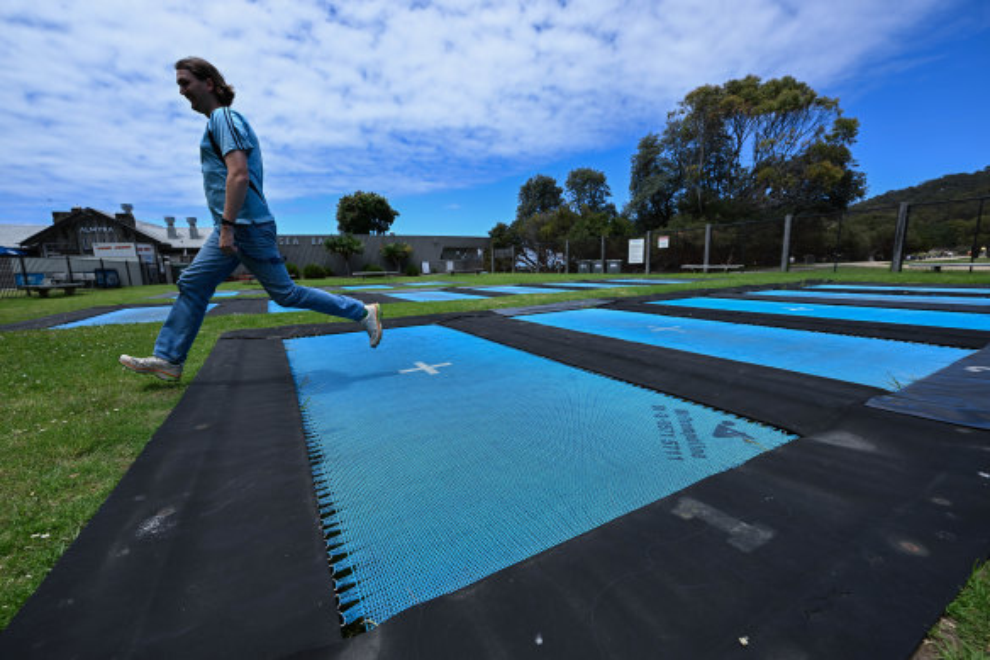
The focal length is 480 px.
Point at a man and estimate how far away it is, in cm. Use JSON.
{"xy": [233, 228], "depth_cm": 254.4}
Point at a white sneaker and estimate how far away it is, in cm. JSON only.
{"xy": [153, 367], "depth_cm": 274.3}
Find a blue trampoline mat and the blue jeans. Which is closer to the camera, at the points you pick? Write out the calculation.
Blue trampoline mat: pixel (483, 458), depth ≈ 192.8 cm
Blue jeans: pixel (222, 268), depth ≈ 274.7 cm
Depths: 192.8 < 274.7
Answer: blue trampoline mat
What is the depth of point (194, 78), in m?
2.572
